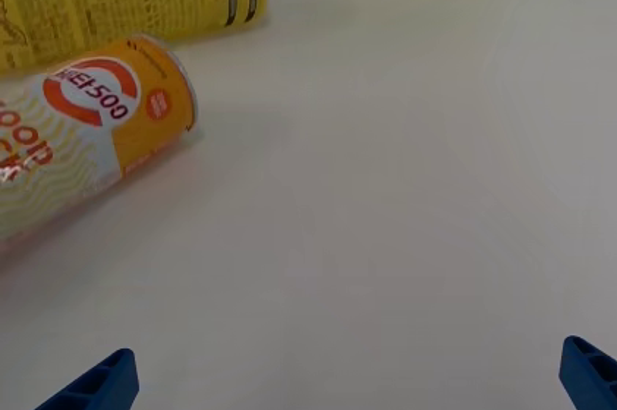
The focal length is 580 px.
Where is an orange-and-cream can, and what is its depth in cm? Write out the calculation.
Pixel: (57, 141)
Endpoints: (45, 74), (108, 185)
Size in the image = sqrt((108 - 45)^2 + (185 - 74)^2) = 128 px
Real size: about 5.0 cm
Depth = focal length * real size / size in the image = 580 * 5.0 / 128 = 22.7 cm
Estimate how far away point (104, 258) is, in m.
0.230
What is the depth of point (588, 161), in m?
0.296
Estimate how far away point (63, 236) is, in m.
0.236
